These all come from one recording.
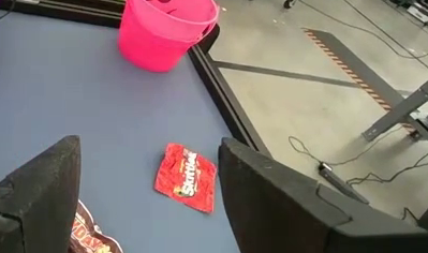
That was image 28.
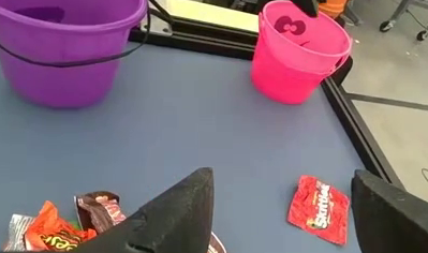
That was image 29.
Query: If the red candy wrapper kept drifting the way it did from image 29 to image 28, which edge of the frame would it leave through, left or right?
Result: Left.
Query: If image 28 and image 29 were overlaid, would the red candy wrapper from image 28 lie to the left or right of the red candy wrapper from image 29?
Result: Left.
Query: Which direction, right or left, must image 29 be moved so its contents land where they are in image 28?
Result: Left.
